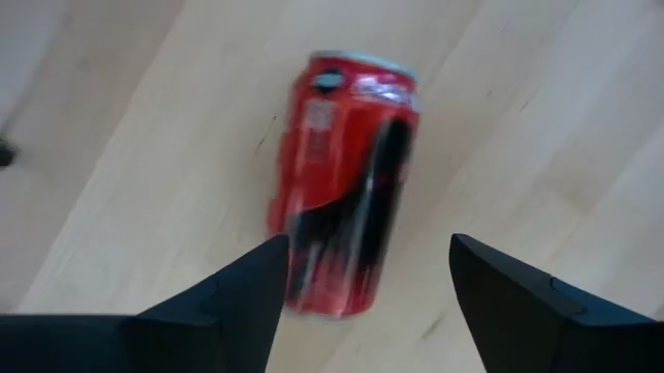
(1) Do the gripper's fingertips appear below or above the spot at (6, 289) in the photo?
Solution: above
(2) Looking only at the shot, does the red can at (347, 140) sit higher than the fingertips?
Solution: yes
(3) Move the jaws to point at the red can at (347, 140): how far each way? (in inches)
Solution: 0.2 left, 1.1 up
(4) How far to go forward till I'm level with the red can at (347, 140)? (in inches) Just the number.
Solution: 1.6
